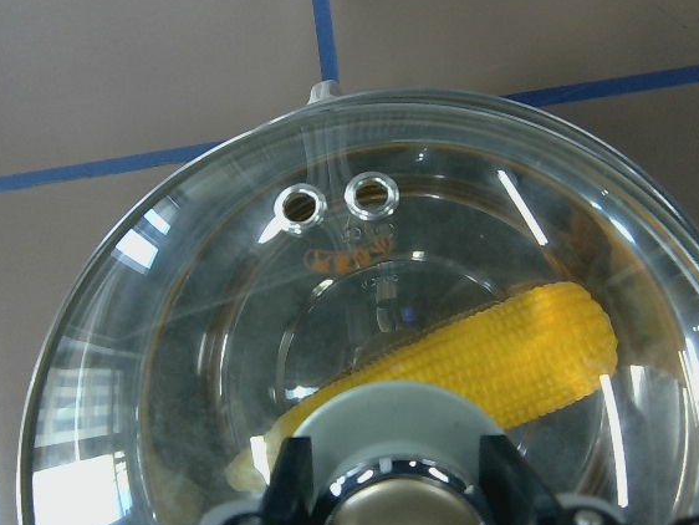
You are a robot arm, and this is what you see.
How far away does pixel 342,368 sit from the point where this was shot?
a. 287 millimetres
b. 456 millimetres
c. 114 millimetres
d. 181 millimetres
Answer:
a.
How far away does pixel 675,76 sit from the point where this was shot?
a. 475 millimetres
b. 321 millimetres
Answer:
b.
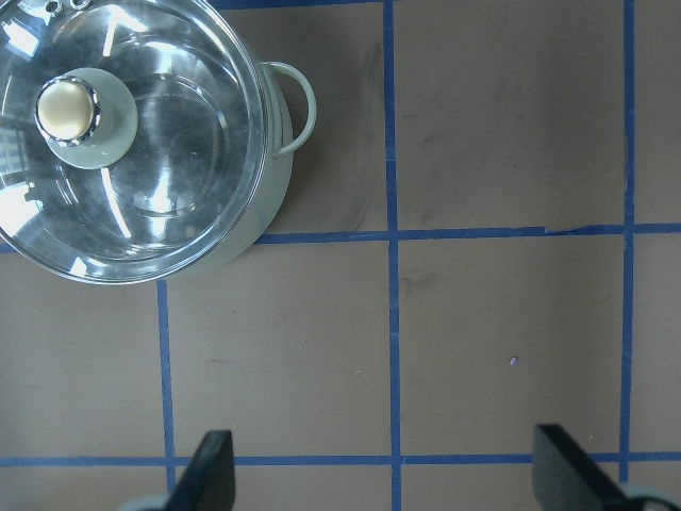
How far away does pixel 187,73 sit from the point where this was shot?
a. 402 millimetres
b. 260 millimetres
Answer:
a.
How far away does pixel 628,361 sit from the point where this was shot?
a. 500 millimetres
b. 132 millimetres
c. 257 millimetres
Answer:
a.
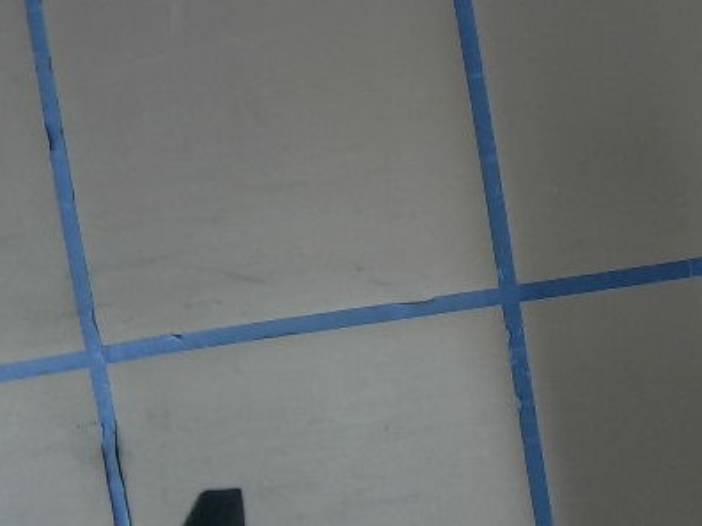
How far away does pixel 431,69 sit from the point where this was shot?
a. 438 millimetres
b. 4397 millimetres
c. 945 millimetres
d. 2038 millimetres
Answer:
a.
How far away does pixel 607,156 sit from the point where this was shot?
a. 224 millimetres
b. 427 millimetres
Answer:
b.
